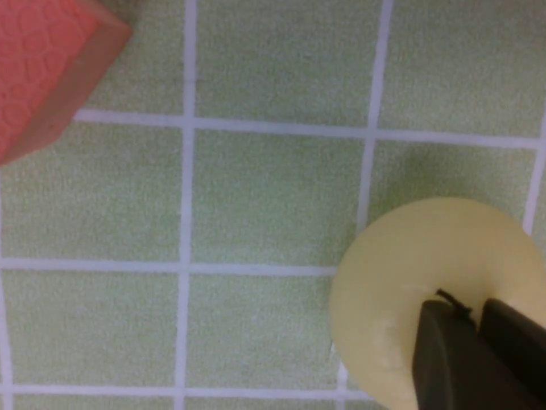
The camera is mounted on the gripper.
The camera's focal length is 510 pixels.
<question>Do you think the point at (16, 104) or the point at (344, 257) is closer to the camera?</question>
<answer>The point at (16, 104) is closest.</answer>
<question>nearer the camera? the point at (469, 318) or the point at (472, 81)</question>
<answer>The closer one is the point at (469, 318).</answer>
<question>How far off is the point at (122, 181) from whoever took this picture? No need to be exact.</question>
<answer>It's about 5 inches away.</answer>
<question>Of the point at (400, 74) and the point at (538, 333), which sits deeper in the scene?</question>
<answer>My answer is the point at (400, 74).</answer>
